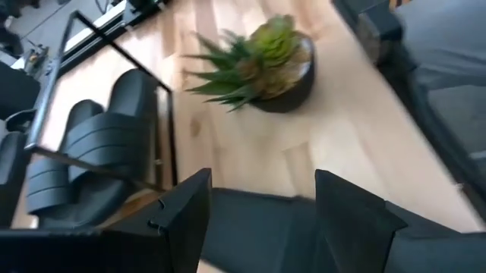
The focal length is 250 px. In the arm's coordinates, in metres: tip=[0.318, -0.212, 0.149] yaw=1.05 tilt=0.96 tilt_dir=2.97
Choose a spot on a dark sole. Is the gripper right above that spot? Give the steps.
Dark sole: at (258, 227)
Where the gripper would land: (331, 234)
Error right in the image: about -0.067 m
Error up in the image: about 0.009 m
Image right, in the arm's axes = (cos(yaw), sin(yaw)) = (cos(1.05), sin(1.05)) = (0.498, 0.867)
Image up, in the arm's axes = (-sin(yaw), cos(yaw)) = (-0.867, 0.498)
Move = error right * image right + error up * image up = -0.067 * (0.498, 0.867) + 0.009 * (-0.867, 0.498) = (-0.041, -0.054) m
New position = tip + move = (0.318, -0.212) + (-0.041, -0.054) = (0.277, -0.266) m
Distance to move = sqrt((-0.041)^2 + (-0.054)^2) = 0.068 m
Lined up (within 0.02 m)? 0.068 >= 0.02, so no
